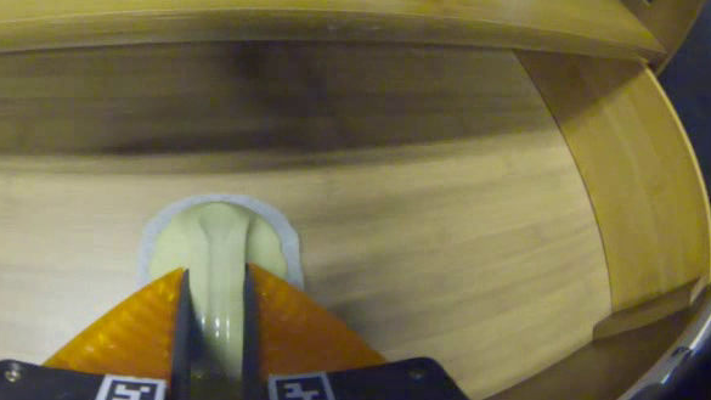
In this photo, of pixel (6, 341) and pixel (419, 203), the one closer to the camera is pixel (6, 341).
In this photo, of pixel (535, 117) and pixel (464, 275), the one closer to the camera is pixel (464, 275).
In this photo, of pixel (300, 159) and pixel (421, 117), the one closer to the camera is pixel (300, 159).
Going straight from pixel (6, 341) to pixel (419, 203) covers 0.24 m.
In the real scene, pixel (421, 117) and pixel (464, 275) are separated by 0.12 m, point to point.
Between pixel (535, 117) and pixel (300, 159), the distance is 0.21 m.
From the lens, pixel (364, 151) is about 0.24 m away.
